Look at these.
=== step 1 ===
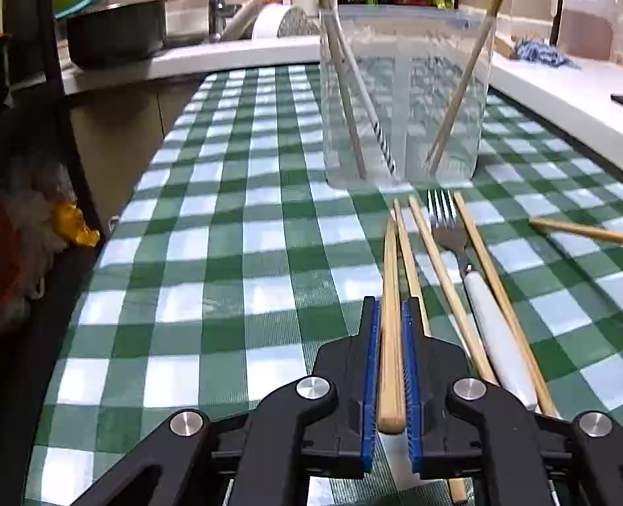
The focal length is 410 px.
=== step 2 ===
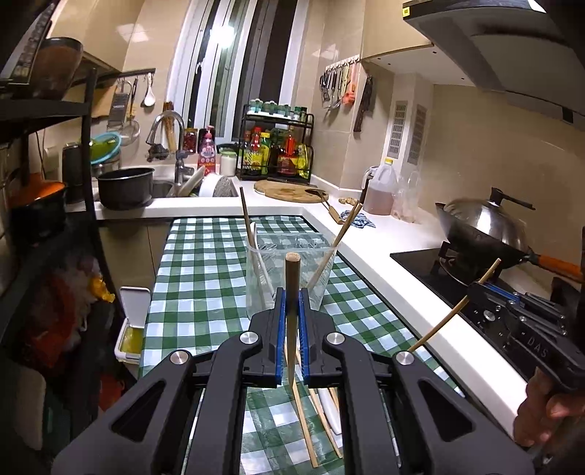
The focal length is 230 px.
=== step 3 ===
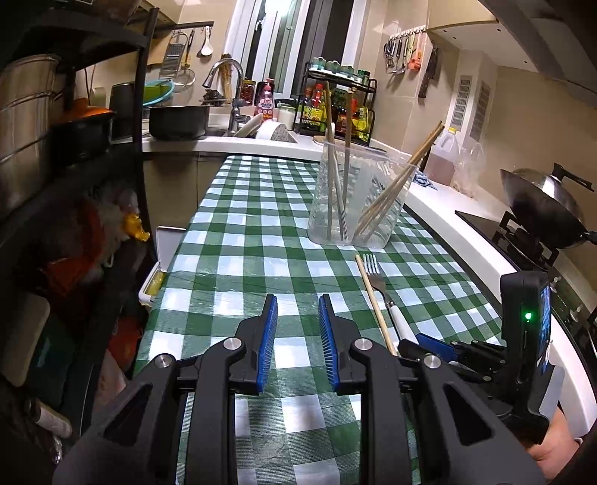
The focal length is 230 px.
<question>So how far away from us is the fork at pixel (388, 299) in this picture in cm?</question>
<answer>26.9 centimetres</answer>
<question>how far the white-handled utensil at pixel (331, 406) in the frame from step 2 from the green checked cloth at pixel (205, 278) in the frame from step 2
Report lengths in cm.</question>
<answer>36.1 centimetres</answer>
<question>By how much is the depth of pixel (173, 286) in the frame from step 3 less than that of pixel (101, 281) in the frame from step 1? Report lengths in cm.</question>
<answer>4.2 centimetres</answer>
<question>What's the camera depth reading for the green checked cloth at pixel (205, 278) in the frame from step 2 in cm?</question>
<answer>46.3 centimetres</answer>
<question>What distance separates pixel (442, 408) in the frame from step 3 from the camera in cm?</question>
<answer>4.4 centimetres</answer>
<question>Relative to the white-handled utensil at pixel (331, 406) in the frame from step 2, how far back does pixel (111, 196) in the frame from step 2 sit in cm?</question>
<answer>28.6 centimetres</answer>
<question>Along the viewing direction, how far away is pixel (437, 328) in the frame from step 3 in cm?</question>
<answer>23.7 centimetres</answer>
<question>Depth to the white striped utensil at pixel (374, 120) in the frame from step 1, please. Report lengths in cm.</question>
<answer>32.0 centimetres</answer>
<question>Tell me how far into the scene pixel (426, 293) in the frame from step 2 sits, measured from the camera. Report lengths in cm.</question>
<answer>43.2 centimetres</answer>
